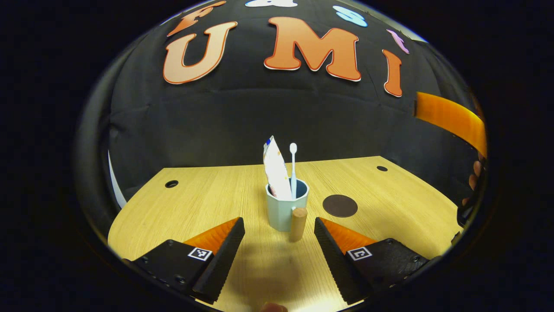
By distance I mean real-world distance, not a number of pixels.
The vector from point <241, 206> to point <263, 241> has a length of 0.126 meters.
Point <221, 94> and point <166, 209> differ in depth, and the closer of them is point <166, 209>.
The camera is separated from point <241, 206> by 0.319 meters.
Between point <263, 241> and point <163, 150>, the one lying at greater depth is point <163, 150>.
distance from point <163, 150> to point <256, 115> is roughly 0.426 meters
